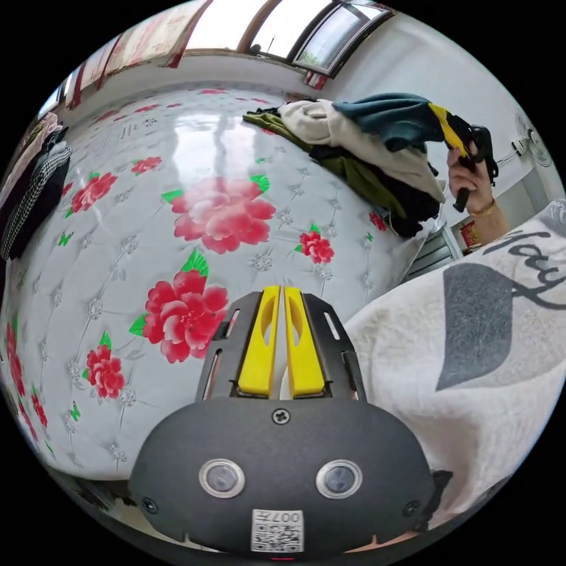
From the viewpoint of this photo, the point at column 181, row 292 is 9.8 in away.
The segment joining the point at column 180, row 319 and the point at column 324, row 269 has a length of 12.0 in.
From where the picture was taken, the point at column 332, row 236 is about 16.3 in away.
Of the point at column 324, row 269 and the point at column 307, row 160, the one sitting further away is the point at column 307, row 160.
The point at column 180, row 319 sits 9.3 in from the camera.
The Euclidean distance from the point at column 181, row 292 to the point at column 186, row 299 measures 0.6 in.
